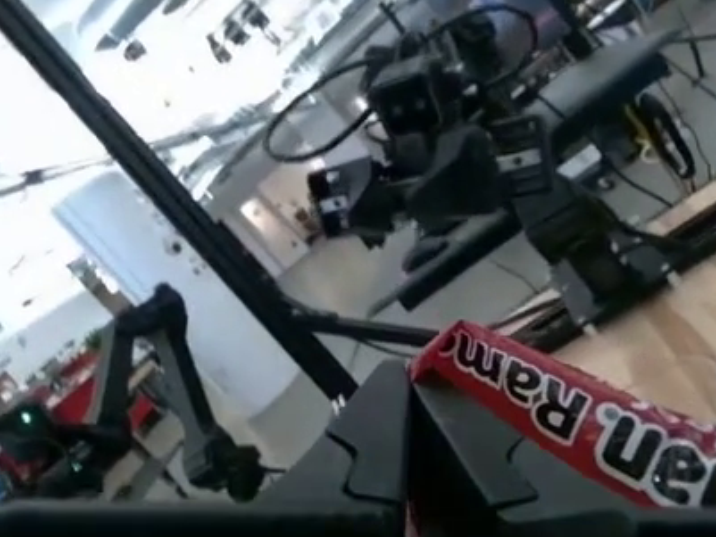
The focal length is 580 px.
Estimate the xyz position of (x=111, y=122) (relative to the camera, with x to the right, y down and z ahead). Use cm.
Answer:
(-29.9, -17.7, 70.8)

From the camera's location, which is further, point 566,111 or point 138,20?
point 138,20

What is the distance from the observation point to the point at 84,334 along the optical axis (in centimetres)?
462.9

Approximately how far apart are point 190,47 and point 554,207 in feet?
14.78

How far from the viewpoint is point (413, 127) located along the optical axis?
0.45 meters

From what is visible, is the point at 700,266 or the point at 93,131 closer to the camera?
the point at 700,266

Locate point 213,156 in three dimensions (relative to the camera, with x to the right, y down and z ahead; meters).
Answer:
(-1.202, -0.930, 4.852)

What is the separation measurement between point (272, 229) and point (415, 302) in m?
4.01

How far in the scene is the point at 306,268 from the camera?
5180 millimetres

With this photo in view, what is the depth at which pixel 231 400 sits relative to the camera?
4591 mm

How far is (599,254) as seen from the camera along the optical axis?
69.0 cm

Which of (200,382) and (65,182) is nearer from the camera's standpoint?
(200,382)

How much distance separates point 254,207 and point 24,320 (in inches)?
79.69

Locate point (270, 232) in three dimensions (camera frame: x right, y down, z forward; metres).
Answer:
(-0.772, -0.310, 5.140)

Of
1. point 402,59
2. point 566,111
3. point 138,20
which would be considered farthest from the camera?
point 138,20

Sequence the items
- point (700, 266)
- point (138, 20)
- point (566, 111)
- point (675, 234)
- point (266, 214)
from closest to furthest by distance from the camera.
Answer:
1. point (700, 266)
2. point (675, 234)
3. point (566, 111)
4. point (138, 20)
5. point (266, 214)

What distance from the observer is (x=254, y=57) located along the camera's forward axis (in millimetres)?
4681

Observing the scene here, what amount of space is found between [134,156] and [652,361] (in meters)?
0.63

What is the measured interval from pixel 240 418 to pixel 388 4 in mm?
3533

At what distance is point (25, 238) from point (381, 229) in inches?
185.31

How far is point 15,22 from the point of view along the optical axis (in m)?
0.70

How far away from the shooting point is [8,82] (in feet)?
12.30

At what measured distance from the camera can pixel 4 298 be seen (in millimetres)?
4417
